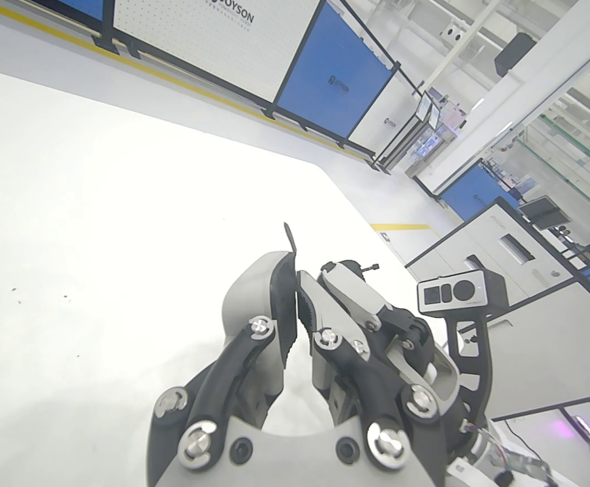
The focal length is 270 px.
Taking 50 centimetres as the threshold, is the white table seen at [109, 211] beyond it from the camera? Return JSON.

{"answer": false}

how far apart point [383, 68] and the white table seen at [109, 211]
I need it in cm. Return JSON.

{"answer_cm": 299.7}

Point [309, 112] is less than 100 centimetres from camera, true? Return JSON.

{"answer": false}

